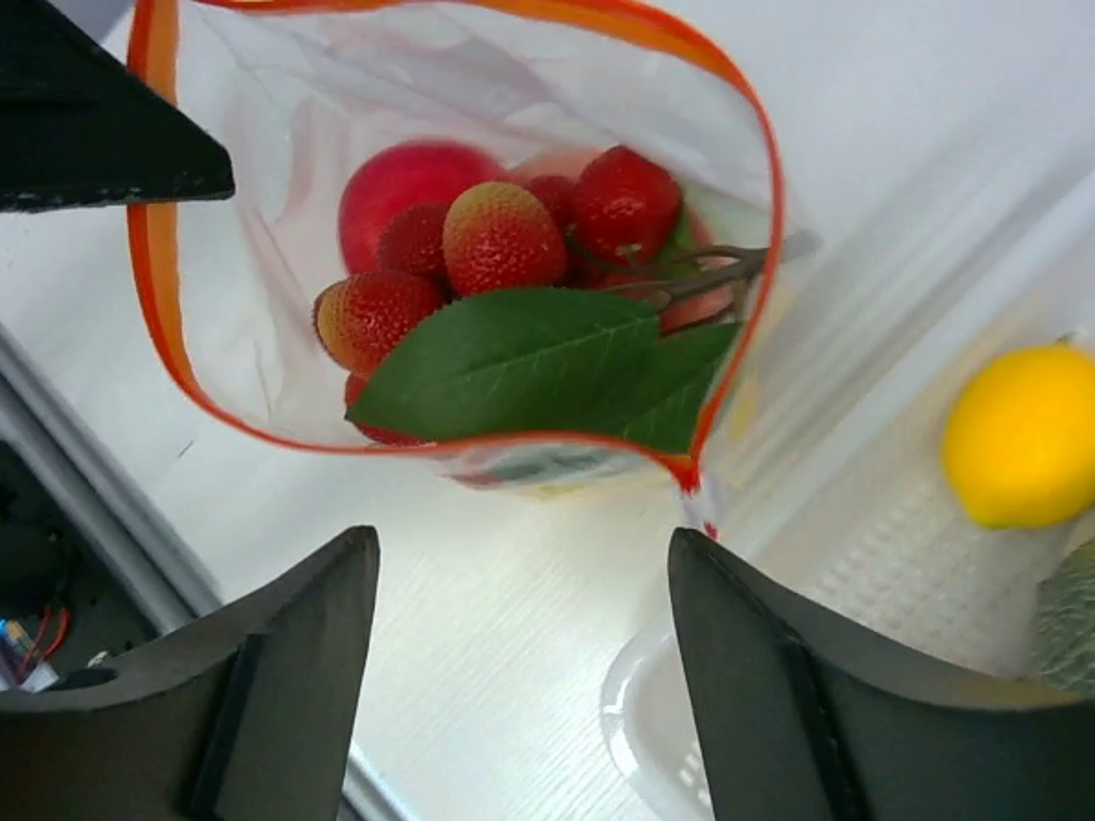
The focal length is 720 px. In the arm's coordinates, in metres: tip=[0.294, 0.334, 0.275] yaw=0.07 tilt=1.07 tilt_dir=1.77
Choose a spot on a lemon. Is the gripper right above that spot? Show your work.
Lemon: pixel (1031, 436)
Where the gripper would land: (633, 567)
Gap right in the picture ≈ 0.176 m
Gap up in the picture ≈ 0.051 m
Picture right, in the arm's axes = (cos(yaw), sin(yaw)) = (cos(0.07), sin(0.07)) = (0.998, 0.070)
Picture up, in the arm's axes = (-sin(yaw), cos(yaw)) = (-0.070, 0.998)
Move = gap right × picture right + gap up × picture up = 0.176 × (0.998, 0.070) + 0.051 × (-0.070, 0.998) = (0.172, 0.063) m
Goal = tip + move = (0.294, 0.334) + (0.172, 0.063) = (0.466, 0.397) m
Distance to move = √(0.172² + 0.063²) = 0.183 m
Lined up (within 0.02 m)? 0.183 ≥ 0.02, so no
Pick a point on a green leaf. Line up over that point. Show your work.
Green leaf: pixel (531, 359)
Where the gripper would land: (633, 567)
Gap right in the picture ≈ -0.001 m
Gap up in the picture ≈ 0.043 m
Picture right, in the arm's axes = (cos(yaw), sin(yaw)) = (cos(0.07), sin(0.07)) = (0.998, 0.070)
Picture up, in the arm's axes = (-sin(yaw), cos(yaw)) = (-0.070, 0.998)
Move = gap right × picture right + gap up × picture up = -0.001 × (0.998, 0.070) + 0.043 × (-0.070, 0.998) = (-0.004, 0.043) m
Goal = tip + move = (0.294, 0.334) + (-0.004, 0.043) = (0.290, 0.377) m
Distance to move = √((-0.004)² + 0.043²) = 0.043 m
Lined up to begin with (within 0.02 m)? 0.043 ≥ 0.02, so no
